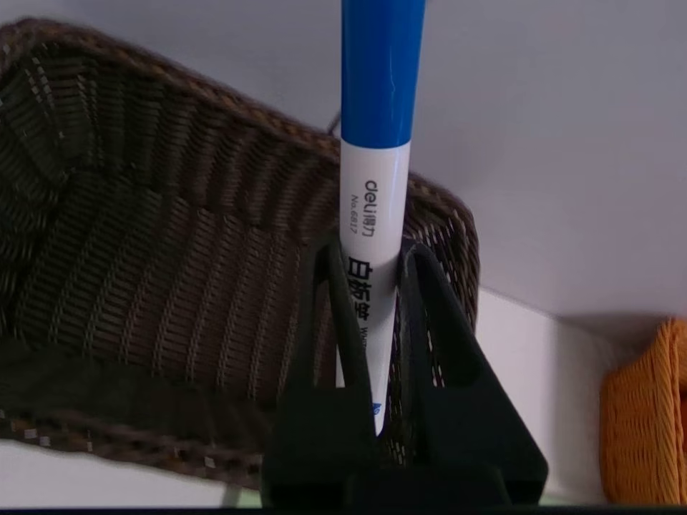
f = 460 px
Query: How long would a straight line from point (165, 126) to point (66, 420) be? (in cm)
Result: ~18 cm
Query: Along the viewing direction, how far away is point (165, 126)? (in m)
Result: ~0.29 m
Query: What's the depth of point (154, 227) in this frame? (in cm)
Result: ~32 cm
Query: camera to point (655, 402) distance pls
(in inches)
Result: ~15 in
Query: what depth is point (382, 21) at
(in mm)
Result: ~91 mm
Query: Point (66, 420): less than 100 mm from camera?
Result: no
